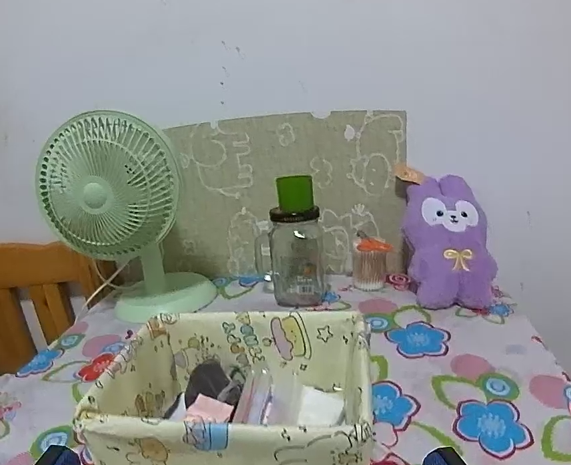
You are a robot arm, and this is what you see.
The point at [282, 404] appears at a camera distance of thirty centimetres.
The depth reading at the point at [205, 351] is thirty-seven centimetres.
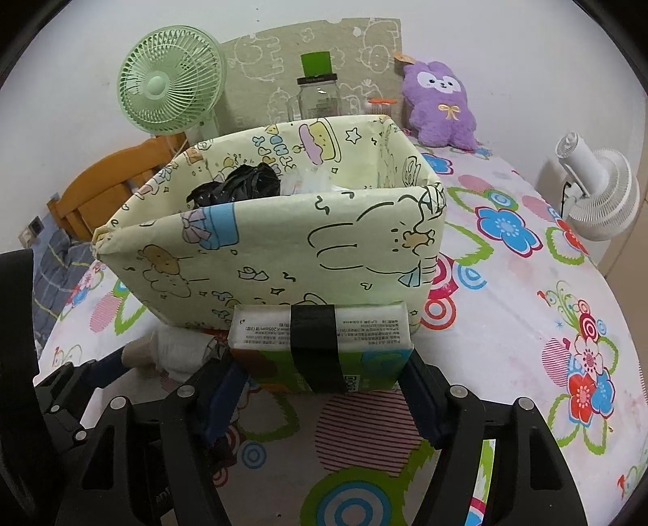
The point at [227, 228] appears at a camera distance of nine centimetres.
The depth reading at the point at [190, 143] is fifty-three centimetres.
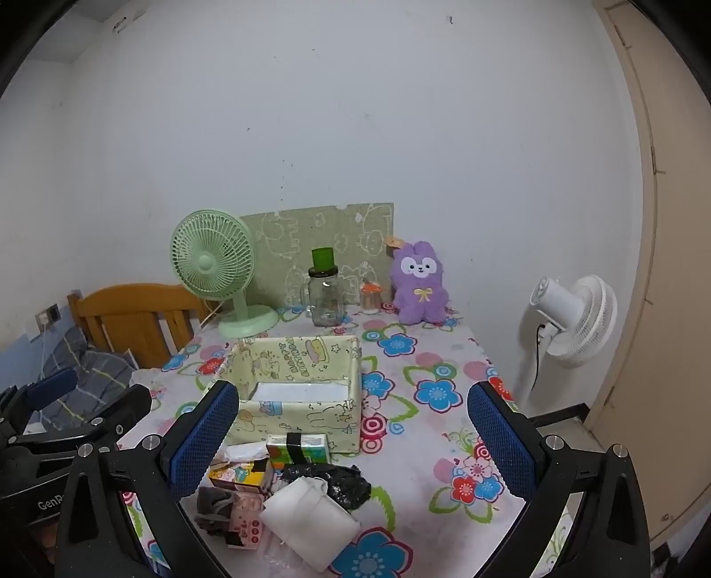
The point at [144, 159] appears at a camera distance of sixty-two centimetres.
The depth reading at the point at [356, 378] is thirty-three centimetres.
